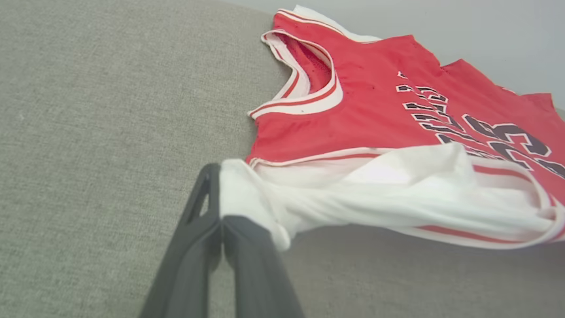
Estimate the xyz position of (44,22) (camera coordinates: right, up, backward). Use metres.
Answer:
(-0.208, 0.120, -0.250)

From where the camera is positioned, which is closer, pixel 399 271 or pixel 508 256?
pixel 399 271

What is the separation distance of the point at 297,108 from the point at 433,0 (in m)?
0.433

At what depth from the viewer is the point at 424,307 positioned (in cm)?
21.4

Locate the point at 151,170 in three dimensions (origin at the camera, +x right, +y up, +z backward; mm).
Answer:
(-84, -7, -198)

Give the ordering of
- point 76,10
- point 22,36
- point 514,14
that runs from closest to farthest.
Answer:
1. point 22,36
2. point 76,10
3. point 514,14

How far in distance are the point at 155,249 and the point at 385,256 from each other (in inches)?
5.80

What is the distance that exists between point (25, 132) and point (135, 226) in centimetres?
9.8

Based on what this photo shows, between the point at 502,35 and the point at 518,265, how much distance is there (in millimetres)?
506

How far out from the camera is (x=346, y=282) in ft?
0.670

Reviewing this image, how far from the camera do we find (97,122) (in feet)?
0.672

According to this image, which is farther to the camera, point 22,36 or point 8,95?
point 22,36

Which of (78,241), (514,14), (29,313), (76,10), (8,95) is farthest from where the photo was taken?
(514,14)

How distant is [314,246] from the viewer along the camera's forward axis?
209 millimetres

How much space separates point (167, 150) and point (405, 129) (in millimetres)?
200

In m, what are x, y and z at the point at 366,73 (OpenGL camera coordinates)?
(0.087, 0.090, -0.349)

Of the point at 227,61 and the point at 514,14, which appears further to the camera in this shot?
the point at 514,14

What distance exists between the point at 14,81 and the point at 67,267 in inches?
5.81

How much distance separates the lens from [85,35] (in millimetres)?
255

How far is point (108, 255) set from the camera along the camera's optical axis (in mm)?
162

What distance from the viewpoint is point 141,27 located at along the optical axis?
0.940 feet

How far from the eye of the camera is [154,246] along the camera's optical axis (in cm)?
17.3

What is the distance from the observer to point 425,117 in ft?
1.058
